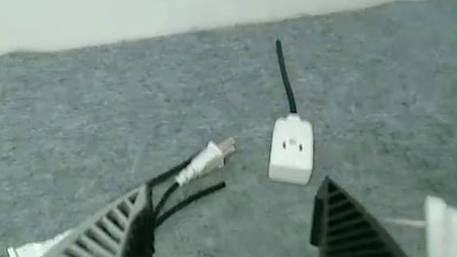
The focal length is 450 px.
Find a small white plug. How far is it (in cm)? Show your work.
Location: (211, 157)
Edges: (186, 183), (232, 138)
Size in the image = √((232 - 186)² + (183 - 138)²) = 64 px
Actual size ≈ 4.9 cm
Depth = focal length × actual size / size in the image = 450 × 4.9 / 64 = 34.5 cm
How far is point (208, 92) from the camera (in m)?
0.41
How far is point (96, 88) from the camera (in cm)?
42.7
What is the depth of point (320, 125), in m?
0.38
